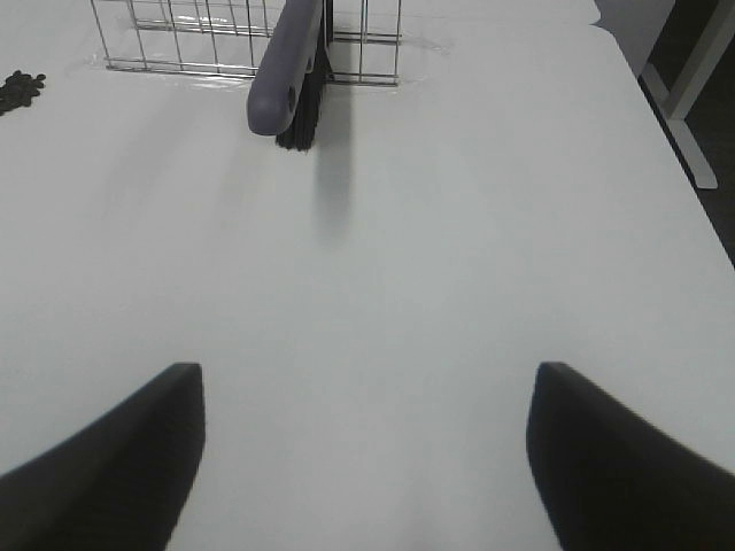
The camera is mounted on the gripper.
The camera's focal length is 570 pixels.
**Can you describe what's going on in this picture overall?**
A mostly bare, glossy white tabletop fills the view, with two dark gripper fingers reaching in from the bottom corners. At the far side, a dark brush sits in front of a metal wire basket or rack, and a small dark object lies near the left edge. Beyond the right edge of the table there is a dark floor and a pale metal frame.

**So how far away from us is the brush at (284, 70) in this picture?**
roughly 37.8 cm

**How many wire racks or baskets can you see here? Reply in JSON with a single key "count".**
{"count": 1}

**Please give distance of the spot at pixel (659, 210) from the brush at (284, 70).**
roughly 33.3 cm

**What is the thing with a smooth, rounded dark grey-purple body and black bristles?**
It looks like a brush with a dark grey-purple handle and black bristles.

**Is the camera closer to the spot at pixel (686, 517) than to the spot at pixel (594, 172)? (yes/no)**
yes

